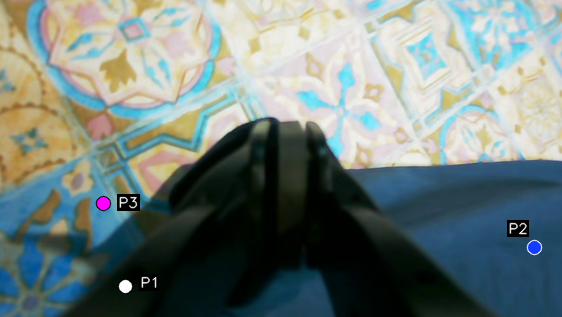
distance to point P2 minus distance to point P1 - 167 millimeters
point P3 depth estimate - 157 millimeters
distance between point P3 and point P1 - 109 millimeters
